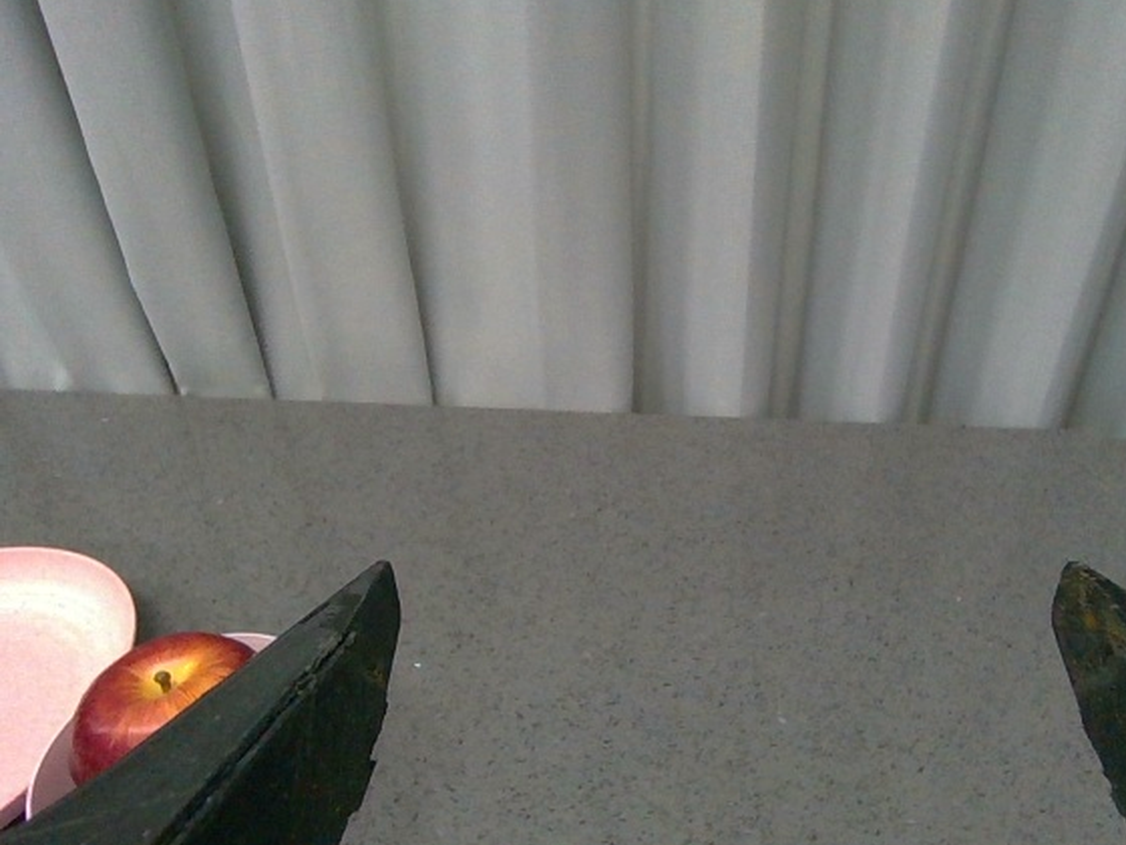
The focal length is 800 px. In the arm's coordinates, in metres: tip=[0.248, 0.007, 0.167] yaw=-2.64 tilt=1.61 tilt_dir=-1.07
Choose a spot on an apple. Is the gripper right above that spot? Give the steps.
Apple: pixel (167, 672)
Going straight down, the gripper lands: below the image
Gap right in the image ≈ -0.210 m
Gap up in the image ≈ 0.160 m
Image right, in the arm's axes = (cos(yaw), sin(yaw)) = (cos(-2.64), sin(-2.64)) = (-0.877, -0.481)
Image up, in the arm's axes = (-sin(yaw), cos(yaw)) = (0.481, -0.877)
Move = gap right × image right + gap up × image up = -0.210 × (-0.877, -0.481) + 0.160 × (0.481, -0.877) = (0.261, -0.039) m
Goal = tip + move = (0.248, 0.007) + (0.261, -0.039) = (0.509, -0.032) m
Length of the move = √(0.261² + (-0.039)²) = 0.264 m
Lined up (within 0.02 m)? 0.264 ≥ 0.02, so no
